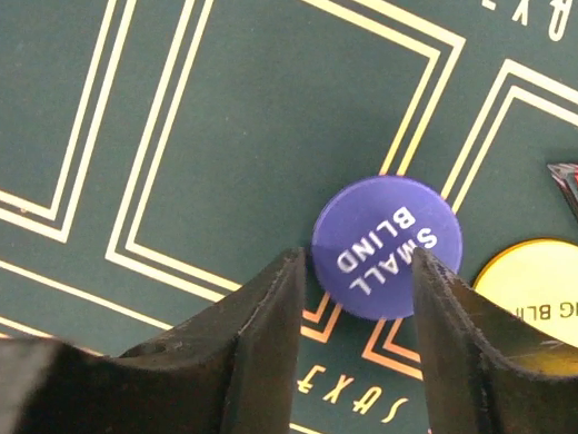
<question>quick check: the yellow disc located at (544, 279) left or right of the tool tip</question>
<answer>right</answer>
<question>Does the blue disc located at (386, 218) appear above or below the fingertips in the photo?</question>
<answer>above</answer>
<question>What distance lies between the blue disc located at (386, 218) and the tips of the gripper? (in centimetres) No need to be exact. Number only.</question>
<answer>2</answer>
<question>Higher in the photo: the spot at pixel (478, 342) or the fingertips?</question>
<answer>the fingertips</answer>
